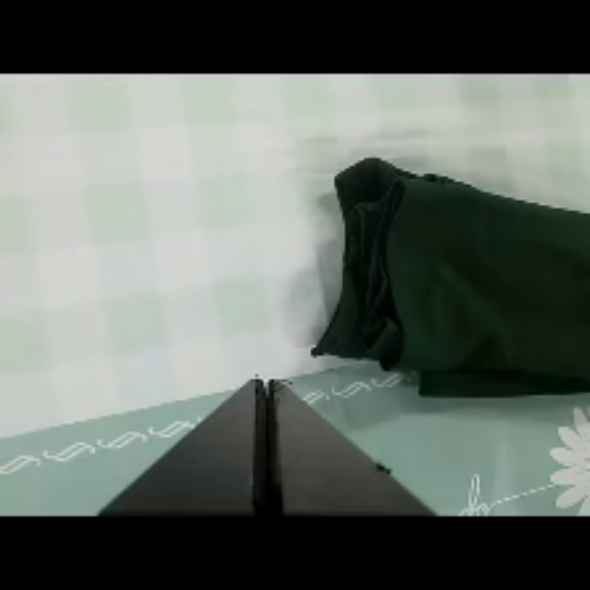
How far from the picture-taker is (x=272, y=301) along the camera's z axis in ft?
1.548

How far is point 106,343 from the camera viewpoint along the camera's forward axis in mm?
435

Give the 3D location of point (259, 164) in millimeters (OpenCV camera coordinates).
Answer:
(-12, -106, 477)

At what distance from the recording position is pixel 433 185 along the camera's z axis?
0.470 metres

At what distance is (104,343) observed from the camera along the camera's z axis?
0.435m

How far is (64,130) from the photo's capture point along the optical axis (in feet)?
1.434

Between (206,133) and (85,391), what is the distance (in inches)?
8.06

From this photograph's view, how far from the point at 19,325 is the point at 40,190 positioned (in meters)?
0.092

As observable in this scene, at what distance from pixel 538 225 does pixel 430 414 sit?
0.170 m

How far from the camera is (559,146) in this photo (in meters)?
0.559

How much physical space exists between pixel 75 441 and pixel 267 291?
171 mm

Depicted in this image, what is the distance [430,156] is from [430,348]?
165 mm

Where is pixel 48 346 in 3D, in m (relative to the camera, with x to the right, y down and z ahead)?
(-0.152, 0.028, 0.425)

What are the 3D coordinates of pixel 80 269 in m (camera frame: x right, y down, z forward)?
(-0.134, -0.024, 0.434)

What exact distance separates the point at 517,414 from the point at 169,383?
0.952 feet

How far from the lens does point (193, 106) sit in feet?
1.526

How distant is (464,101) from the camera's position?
534 mm

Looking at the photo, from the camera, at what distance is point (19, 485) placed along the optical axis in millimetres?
413
